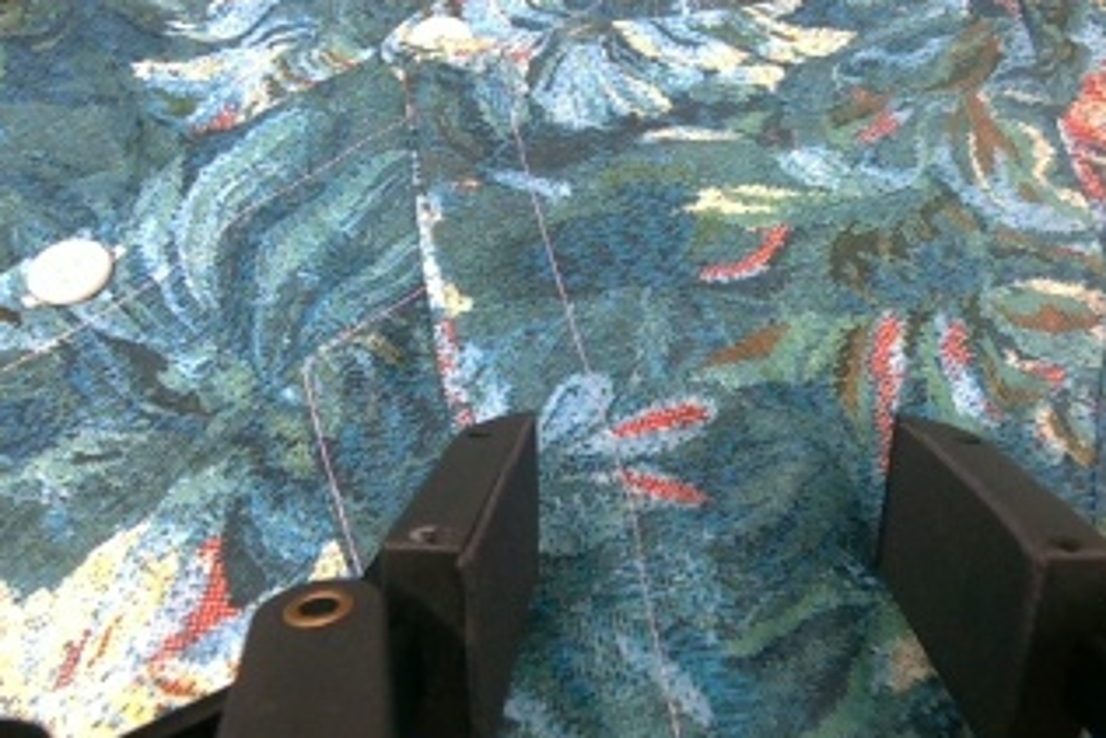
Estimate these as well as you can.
the white button real width:
0.014 m.
lens-to-white button distance:
0.114 m.
